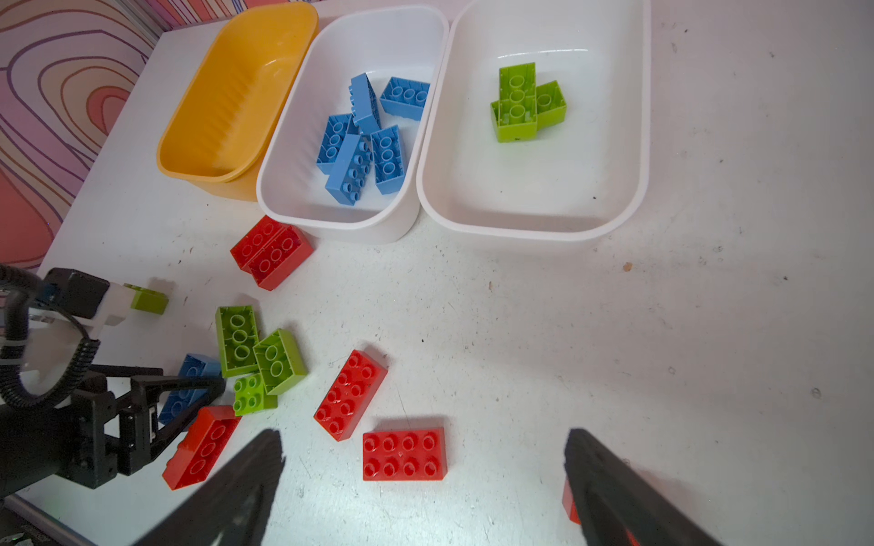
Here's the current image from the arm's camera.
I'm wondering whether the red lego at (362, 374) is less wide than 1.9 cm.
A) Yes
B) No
B
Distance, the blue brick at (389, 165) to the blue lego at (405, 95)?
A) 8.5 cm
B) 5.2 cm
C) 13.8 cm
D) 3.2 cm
A
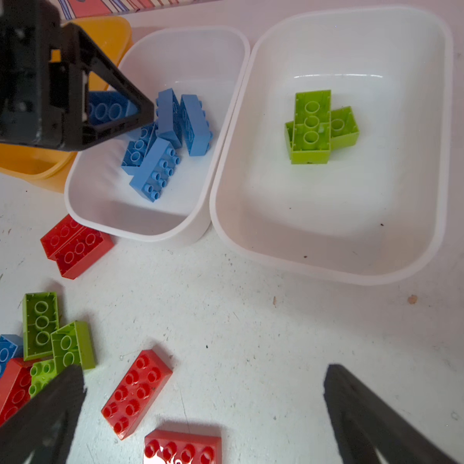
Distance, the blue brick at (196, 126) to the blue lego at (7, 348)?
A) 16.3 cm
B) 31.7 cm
B
